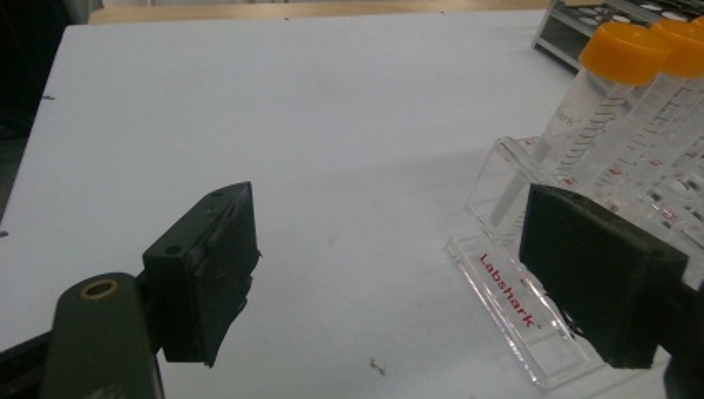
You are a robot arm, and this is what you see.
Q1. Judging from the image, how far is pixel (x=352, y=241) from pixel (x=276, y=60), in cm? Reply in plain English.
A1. It comes to 20.7 cm.

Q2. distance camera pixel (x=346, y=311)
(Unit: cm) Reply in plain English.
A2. That's 16.6 cm.

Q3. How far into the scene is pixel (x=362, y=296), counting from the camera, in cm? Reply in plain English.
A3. The depth is 17.2 cm.

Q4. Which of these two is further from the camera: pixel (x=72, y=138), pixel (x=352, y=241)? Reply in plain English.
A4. Pixel (x=72, y=138) is more distant.

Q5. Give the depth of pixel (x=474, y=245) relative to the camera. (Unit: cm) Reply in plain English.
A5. I'd estimate 19.6 cm.

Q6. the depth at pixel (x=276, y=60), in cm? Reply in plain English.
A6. I'd say 32.2 cm.

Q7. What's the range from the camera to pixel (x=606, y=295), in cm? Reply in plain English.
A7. Depth: 7.5 cm.

